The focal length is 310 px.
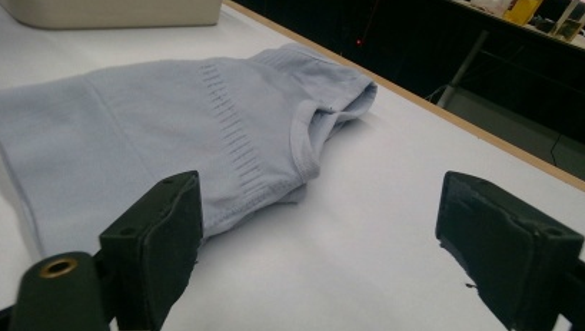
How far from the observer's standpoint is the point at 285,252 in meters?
0.183

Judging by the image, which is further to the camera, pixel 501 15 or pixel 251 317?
pixel 501 15

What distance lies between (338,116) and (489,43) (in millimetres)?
1536

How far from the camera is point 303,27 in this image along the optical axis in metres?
1.621

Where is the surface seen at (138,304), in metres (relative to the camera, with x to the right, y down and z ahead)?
(-0.032, 0.029, 0.065)

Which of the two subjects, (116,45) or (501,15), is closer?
(116,45)

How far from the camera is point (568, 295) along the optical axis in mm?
64

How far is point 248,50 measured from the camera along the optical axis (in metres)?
0.423

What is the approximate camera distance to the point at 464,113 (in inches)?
62.75

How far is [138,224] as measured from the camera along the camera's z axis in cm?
6.6

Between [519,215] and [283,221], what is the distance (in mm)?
146

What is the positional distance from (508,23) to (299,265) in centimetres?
109.5

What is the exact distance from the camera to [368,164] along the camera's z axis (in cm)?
28.1

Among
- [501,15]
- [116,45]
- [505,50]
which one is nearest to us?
[116,45]

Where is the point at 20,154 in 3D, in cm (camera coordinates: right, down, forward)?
(-14.7, -0.6, 16.7)

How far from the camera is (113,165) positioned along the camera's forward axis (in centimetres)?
16.9

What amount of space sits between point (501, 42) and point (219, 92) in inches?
64.18
